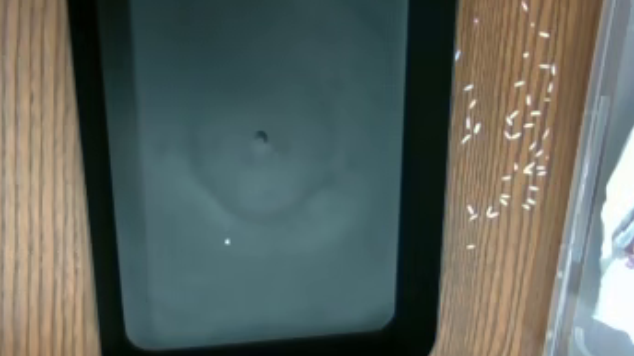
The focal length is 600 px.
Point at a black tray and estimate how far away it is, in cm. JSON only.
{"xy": [260, 2], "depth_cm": 31.6}
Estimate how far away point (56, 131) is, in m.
0.32
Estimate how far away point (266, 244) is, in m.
0.35
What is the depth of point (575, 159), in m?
0.37
